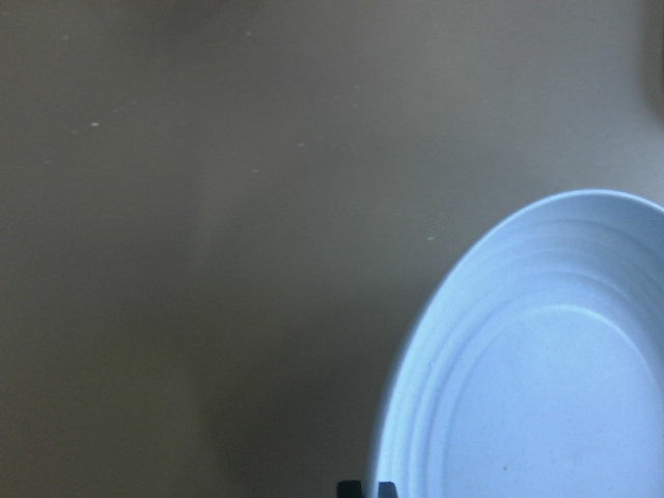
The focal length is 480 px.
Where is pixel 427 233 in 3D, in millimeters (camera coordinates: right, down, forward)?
(54, -10, 275)

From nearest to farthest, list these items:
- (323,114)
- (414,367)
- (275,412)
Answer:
(414,367) < (275,412) < (323,114)

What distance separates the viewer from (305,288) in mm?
251

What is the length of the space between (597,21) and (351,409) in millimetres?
302

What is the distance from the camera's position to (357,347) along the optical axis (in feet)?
0.836

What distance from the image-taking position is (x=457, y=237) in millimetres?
280

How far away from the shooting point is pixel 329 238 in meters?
0.257

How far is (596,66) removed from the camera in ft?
1.056

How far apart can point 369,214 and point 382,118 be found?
5.6 cm

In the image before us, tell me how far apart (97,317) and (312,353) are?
0.104 metres

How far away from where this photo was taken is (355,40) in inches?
10.75

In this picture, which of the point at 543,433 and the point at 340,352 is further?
the point at 340,352

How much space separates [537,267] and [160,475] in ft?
0.650

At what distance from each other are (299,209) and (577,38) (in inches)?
8.88

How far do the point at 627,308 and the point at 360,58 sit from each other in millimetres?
192

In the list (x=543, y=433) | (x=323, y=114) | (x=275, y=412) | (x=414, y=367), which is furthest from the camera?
(x=323, y=114)

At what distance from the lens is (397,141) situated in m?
0.275

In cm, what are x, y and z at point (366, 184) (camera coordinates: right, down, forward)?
(1.9, -3.7, 26.7)

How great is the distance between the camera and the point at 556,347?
0.227 metres

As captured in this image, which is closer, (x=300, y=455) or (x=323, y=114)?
(x=300, y=455)

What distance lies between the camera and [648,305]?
0.778 feet

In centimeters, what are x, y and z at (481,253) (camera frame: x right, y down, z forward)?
(6.2, 0.1, 20.0)

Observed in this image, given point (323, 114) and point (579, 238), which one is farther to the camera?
point (323, 114)
